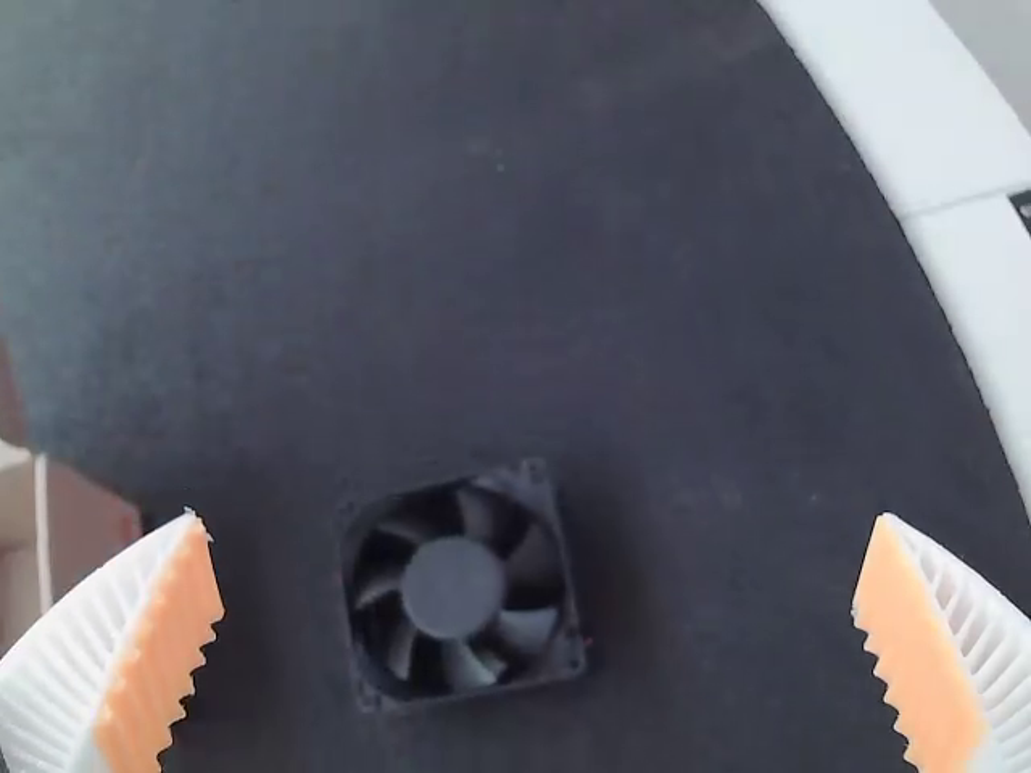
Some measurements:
The z-distance from the camera to the cooling fan at 456,567 is 34.4 centimetres.
The true width of the cooling fan at 456,567 is 9.0 centimetres.
